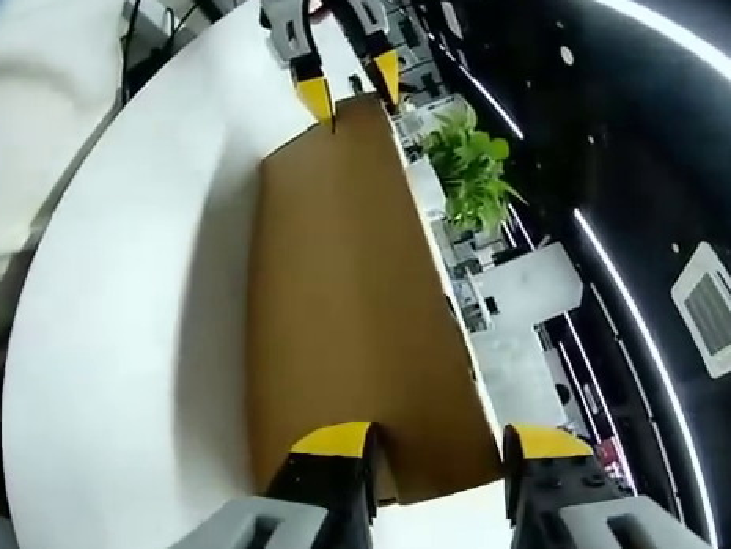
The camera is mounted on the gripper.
Prompt: What's the z-distance of the green plant @ x=475, y=170 from the camera (m)?
Response: 0.772 m.

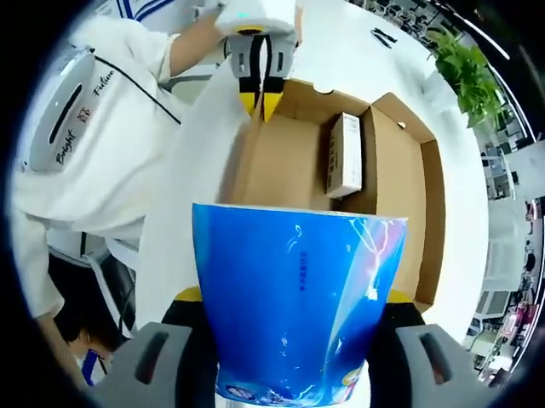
Prompt: What's the z-distance of the spot at x=315, y=132 from the camera (m)?
Response: 0.288 m.

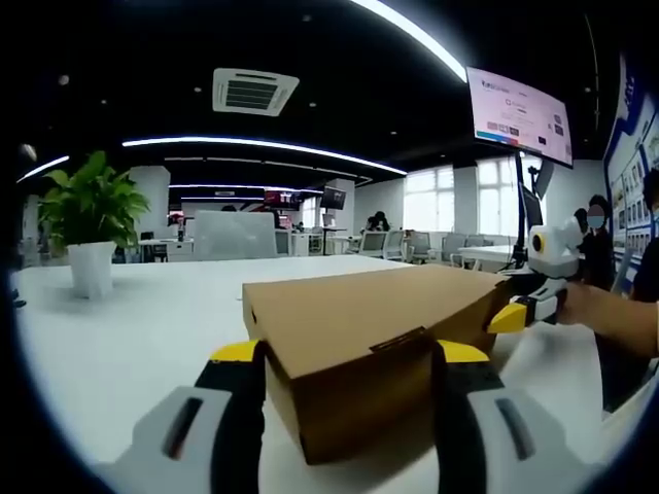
Prompt: What's the z-distance of the spot at x=492, y=266 from the camera (m)?
Response: 2.211 m.

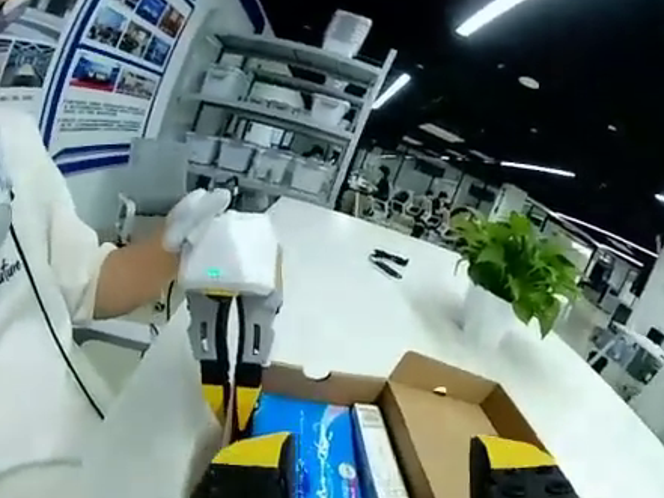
Prompt: What's the z-distance of the white-and-blue carton @ x=381, y=474 from the camera (m)?
Response: 0.213 m.

